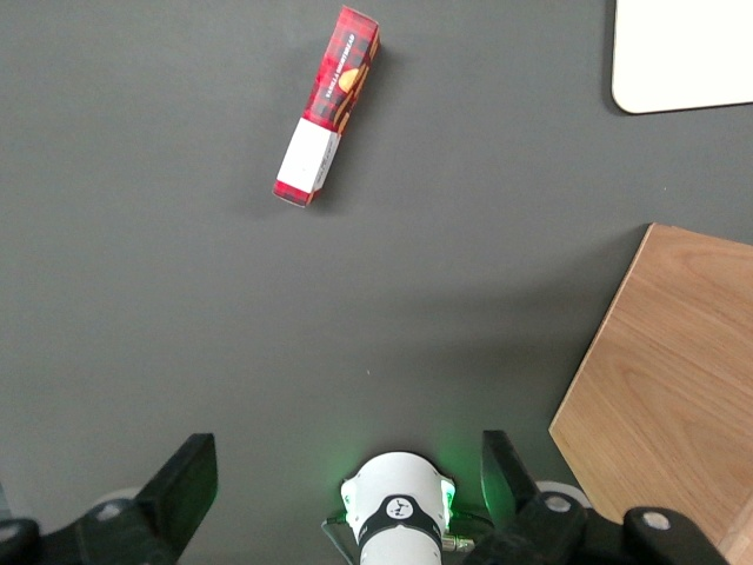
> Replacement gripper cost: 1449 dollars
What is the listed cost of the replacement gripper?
1449 dollars
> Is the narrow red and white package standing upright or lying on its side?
Lying on its side
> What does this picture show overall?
A narrow red plaid and white box lies on a grey surface, with a wooden board and a white rounded-corner object at the right and black and white robot gripper parts at the bottom.
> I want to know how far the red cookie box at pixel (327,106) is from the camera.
49.3 centimeters
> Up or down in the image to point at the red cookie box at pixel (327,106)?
Up
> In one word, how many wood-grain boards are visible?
One
